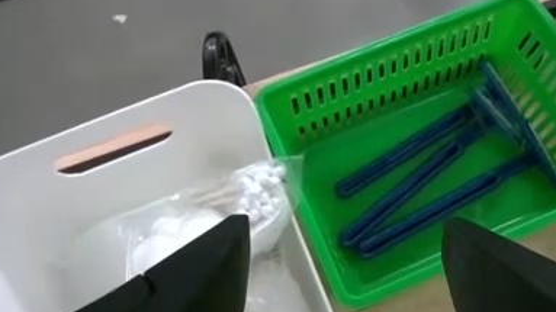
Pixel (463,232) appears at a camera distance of 9 cm.
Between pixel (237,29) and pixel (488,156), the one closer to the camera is pixel (488,156).
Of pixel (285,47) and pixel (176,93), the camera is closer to pixel (176,93).
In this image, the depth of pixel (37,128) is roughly 138 cm.
